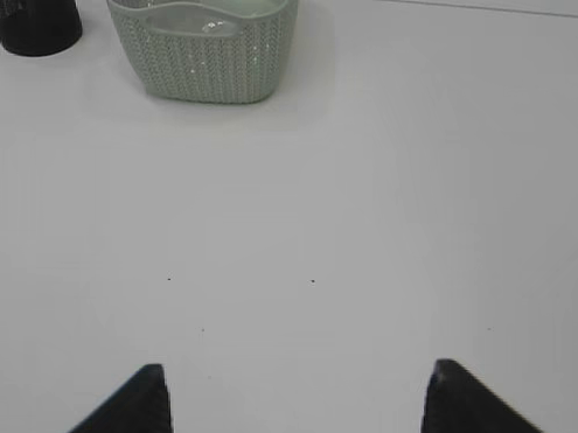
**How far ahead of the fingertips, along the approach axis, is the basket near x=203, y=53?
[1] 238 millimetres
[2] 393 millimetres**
2

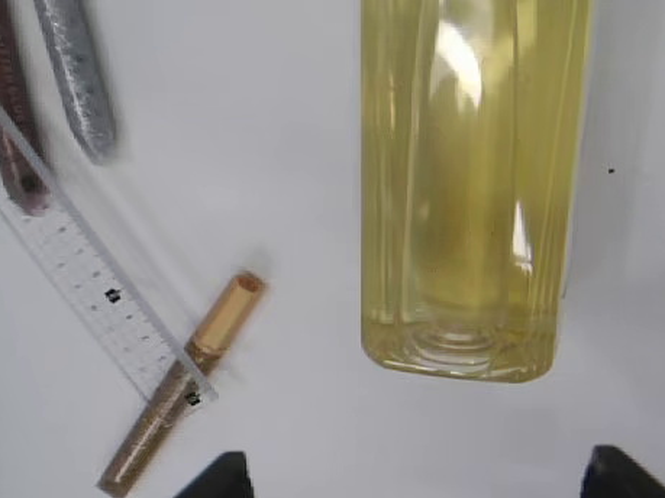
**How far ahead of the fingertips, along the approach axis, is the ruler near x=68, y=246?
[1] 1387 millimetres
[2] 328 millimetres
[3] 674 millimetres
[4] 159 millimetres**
4

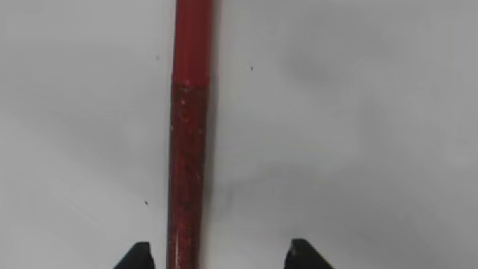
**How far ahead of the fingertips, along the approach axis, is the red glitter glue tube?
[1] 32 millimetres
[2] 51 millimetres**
2

